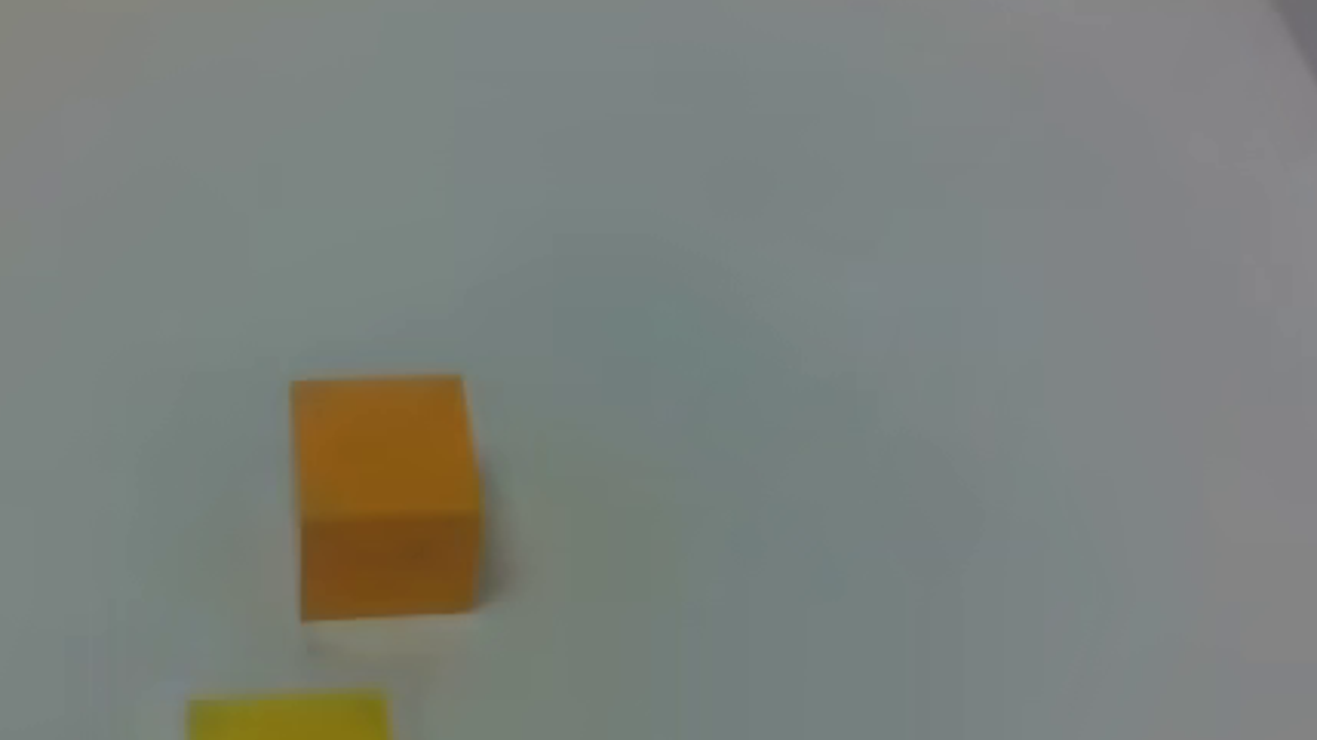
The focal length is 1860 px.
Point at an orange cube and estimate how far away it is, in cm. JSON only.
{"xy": [385, 492], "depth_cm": 41.0}
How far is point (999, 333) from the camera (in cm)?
51.7
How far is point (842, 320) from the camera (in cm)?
51.6
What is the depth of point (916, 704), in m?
0.437
